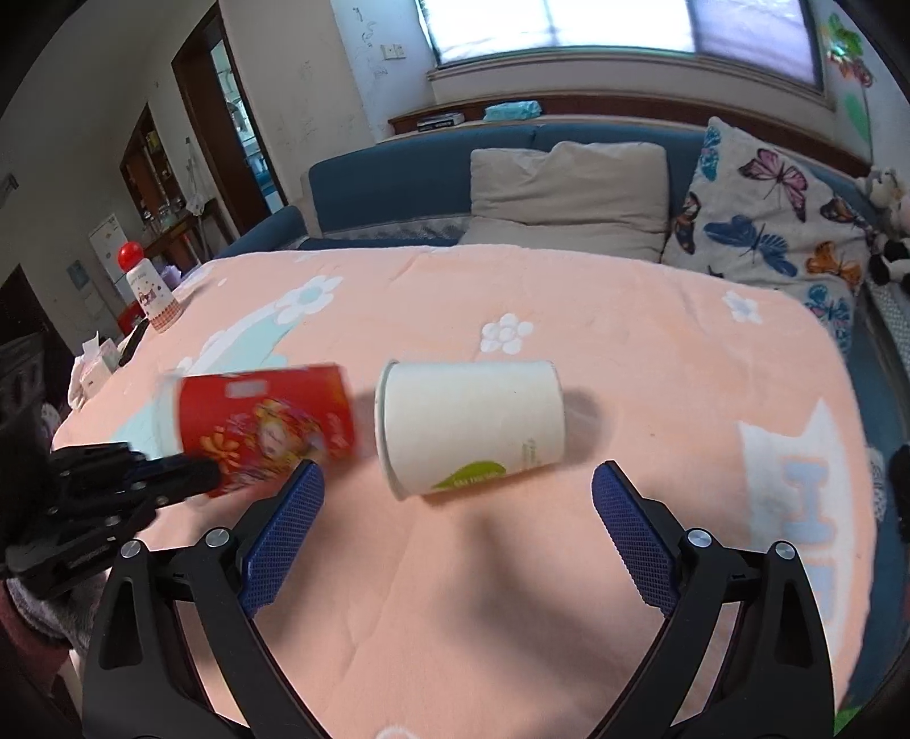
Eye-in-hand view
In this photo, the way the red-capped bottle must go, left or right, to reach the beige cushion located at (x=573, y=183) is right.
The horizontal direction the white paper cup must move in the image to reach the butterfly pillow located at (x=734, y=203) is right.
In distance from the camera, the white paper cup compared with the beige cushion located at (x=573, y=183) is closer.
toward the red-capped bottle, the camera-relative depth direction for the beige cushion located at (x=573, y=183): closer
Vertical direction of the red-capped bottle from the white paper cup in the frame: up
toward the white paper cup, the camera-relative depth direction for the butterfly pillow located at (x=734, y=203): closer
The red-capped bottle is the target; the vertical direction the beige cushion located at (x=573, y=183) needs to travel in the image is down.
